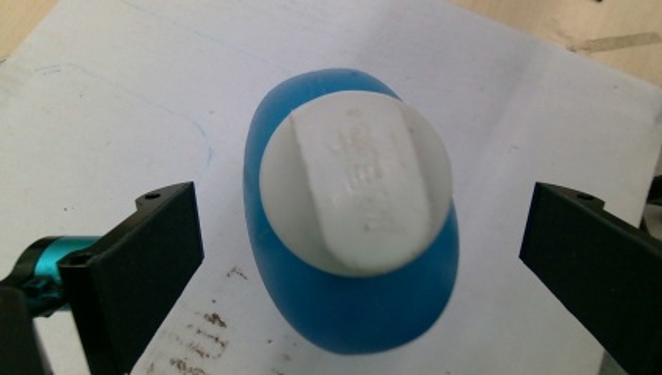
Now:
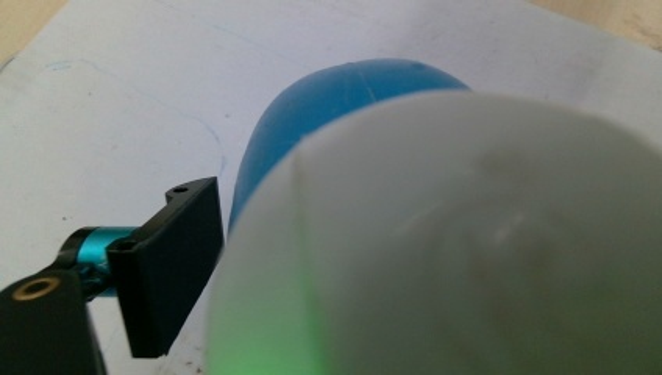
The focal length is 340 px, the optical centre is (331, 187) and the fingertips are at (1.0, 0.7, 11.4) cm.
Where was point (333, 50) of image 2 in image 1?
[303, 53]
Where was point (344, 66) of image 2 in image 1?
[309, 74]
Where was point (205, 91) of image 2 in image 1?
[190, 91]
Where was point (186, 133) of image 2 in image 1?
[174, 129]
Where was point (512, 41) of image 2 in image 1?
[454, 42]
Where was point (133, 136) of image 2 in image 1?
[125, 133]
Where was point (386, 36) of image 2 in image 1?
[348, 40]
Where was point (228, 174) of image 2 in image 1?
[217, 162]
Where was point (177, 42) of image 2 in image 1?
[161, 47]
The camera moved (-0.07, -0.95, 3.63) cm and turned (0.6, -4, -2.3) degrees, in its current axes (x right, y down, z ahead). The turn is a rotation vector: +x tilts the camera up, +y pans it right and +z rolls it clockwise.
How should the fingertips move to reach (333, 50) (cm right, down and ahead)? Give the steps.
Same point in image 1: (303, 53)
Lens distortion: small
Without the rotation = (303, 53) rotated by (-0.6, 4, 2.3) degrees = (332, 57)
Parallax in y = 57 - 50 = 7 px, too small to triangulate
Depth: about 24.1 cm
Right of the camera = (x - centre x) * depth / focal length = (333 - 331) * 24.1 / 340 = 0.1 cm
Down from the camera = (y - centre y) * depth / focal length = (50 - 187) * 24.1 / 340 = -9.7 cm
From the fingertips = (right, down, depth) - fingertips = (0.1, -9.7, 24.1) - (1.0, 0.7, 11.4) = (-0.9, -10.4, 12.7) cm
Would closing now pinch that exact spot? no
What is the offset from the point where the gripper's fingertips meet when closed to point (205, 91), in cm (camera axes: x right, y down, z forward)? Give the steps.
Same point in image 1: (190, 91)
Lens distortion: small
Without the rotation = (190, 91) rotated by (-0.6, 4, 2.3) degrees = (221, 92)
Parallax in x = 221 - 205 = 16 px
Pixels from centre = 221 - 331 = -110 px
Depth = (focal length * move right - pixels from centre * move ahead) / parallax = (340 * (-0.07) - (-110) * 3.63) / 16 = (-23.8 - (-399.3)) / 16 = 375.5 / 16 = 23.5 cm
Right of the camera = (x - centre x) * depth / focal length = (205 - 331) * 23.5 / 340 = -8.7 cm
Down from the camera = (y - centre y) * depth / focal length = (91 - 187) * 23.5 / 340 = -6.6 cm
From the fingertips = (right, down, depth) - fingertips = (-8.7, -6.6, 23.5) - (1.0, 0.7, 11.4) = (-9.7, -7.3, 12.1) cm
Would closing now pinch that exact spot? no
